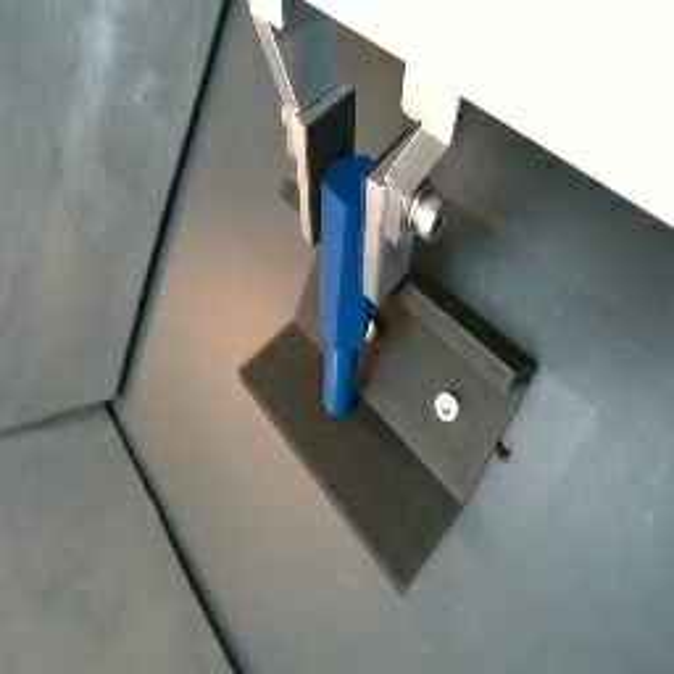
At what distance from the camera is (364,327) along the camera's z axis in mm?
170

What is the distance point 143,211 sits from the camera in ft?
1.049

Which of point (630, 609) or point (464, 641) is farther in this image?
point (464, 641)

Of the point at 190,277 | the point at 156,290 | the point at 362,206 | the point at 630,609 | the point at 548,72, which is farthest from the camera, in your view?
the point at 156,290

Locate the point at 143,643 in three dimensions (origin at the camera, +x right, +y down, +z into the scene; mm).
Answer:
(-130, 161, 284)

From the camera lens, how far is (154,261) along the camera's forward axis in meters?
0.342

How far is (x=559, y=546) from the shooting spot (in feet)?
0.550

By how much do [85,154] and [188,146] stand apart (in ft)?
0.248

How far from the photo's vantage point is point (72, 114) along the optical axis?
11.73 inches

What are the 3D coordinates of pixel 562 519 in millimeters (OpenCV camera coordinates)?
(95, 57, 167)

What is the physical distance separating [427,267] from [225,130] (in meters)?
0.173

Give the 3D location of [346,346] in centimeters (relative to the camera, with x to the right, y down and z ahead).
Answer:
(0.7, 0.3, 17.3)

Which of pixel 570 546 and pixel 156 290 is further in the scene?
pixel 156 290

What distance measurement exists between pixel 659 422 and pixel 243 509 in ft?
0.754

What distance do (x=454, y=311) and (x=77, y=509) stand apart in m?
0.331

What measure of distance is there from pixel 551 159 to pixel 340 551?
0.181 m

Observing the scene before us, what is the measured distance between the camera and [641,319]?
0.152 metres

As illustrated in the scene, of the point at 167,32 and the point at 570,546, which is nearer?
the point at 570,546

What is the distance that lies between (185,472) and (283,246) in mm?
157

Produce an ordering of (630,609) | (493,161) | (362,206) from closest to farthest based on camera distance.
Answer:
(362,206) < (630,609) < (493,161)

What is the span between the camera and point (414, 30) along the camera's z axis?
0.259 feet

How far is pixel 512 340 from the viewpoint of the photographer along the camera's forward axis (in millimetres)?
179

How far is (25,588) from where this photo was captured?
308mm
